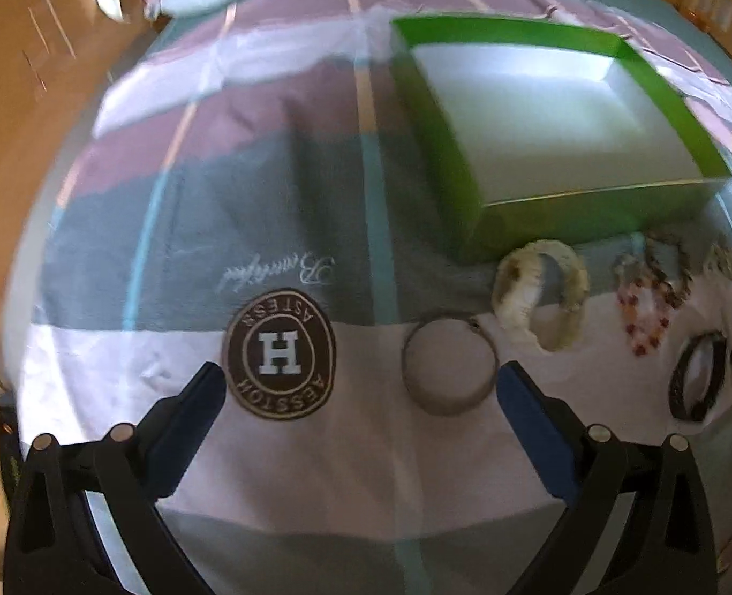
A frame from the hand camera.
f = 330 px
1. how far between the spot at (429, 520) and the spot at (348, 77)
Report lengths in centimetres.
37.2 cm
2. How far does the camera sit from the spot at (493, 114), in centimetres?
24.6 cm
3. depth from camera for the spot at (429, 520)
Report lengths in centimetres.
16.0 cm
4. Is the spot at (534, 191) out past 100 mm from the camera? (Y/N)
Y
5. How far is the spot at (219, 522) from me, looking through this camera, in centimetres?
16.4 cm
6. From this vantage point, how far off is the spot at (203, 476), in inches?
6.9 in
